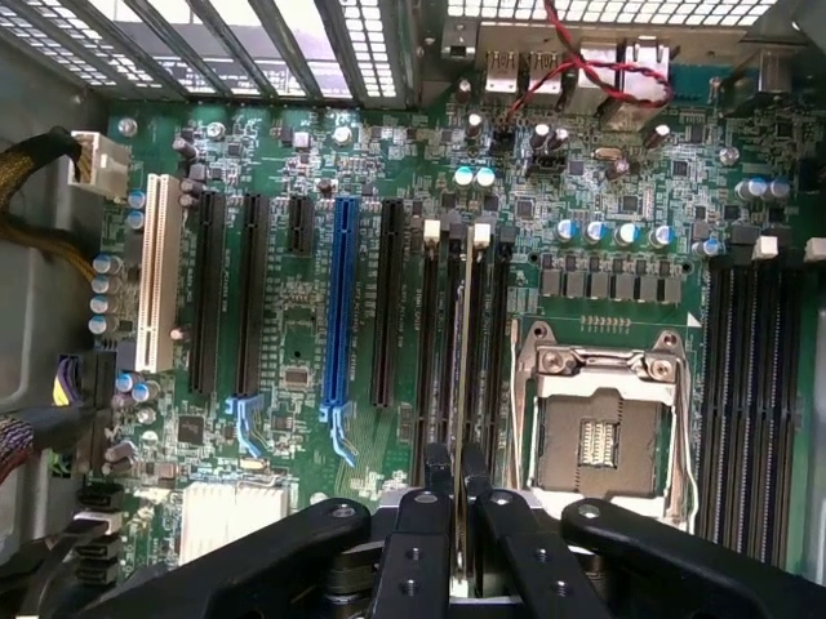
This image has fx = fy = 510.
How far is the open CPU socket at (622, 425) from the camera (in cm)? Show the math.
True size ≈ 6.6 cm
Edge pixels: (534, 419), (689, 430)
Apparent size = √((689 − 534)² + (430 − 419)²) = 155 px
Depth = focal length × true size ÷ apparent size = 510 × 6.6 ÷ 155 = 21.7 cm
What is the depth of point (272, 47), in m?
0.18
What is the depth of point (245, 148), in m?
0.23
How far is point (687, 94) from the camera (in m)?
0.21
